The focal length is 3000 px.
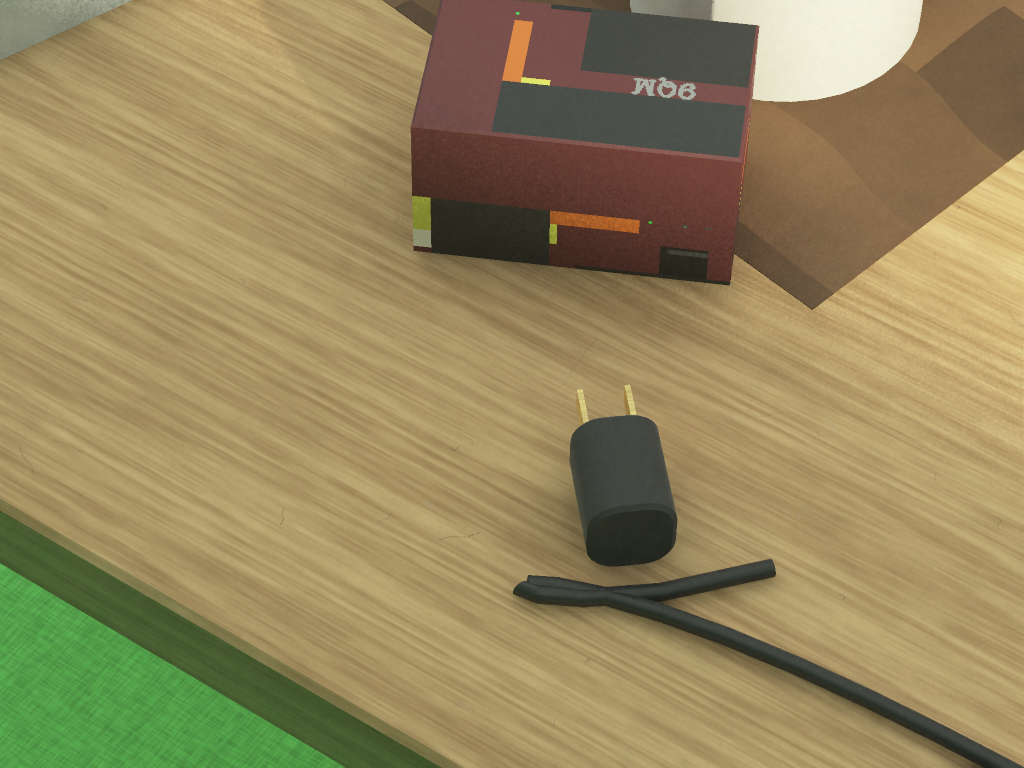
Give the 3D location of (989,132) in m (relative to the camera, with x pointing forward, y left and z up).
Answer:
(0.877, -0.140, 0.074)

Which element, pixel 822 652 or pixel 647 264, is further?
pixel 647 264

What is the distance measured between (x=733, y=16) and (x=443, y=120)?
4.18 inches

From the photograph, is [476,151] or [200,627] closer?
[200,627]

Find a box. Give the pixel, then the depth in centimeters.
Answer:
(583,138), 80.3 centimeters

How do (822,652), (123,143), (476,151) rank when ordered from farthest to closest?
1. (123,143)
2. (476,151)
3. (822,652)

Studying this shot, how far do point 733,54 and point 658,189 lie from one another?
0.05 metres

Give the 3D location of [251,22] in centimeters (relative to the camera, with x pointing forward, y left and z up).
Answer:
(90.6, 7.9, 10.9)

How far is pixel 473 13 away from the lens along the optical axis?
0.83 m

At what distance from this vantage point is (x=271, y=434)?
0.80 metres

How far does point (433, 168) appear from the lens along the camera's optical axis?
817 millimetres

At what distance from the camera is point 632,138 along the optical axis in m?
0.80

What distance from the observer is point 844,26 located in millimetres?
867

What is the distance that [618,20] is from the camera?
0.83 meters

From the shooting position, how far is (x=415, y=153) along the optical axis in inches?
32.04

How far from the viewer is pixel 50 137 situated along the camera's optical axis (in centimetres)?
87.3

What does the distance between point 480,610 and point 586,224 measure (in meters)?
0.12

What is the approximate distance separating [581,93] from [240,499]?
144 millimetres
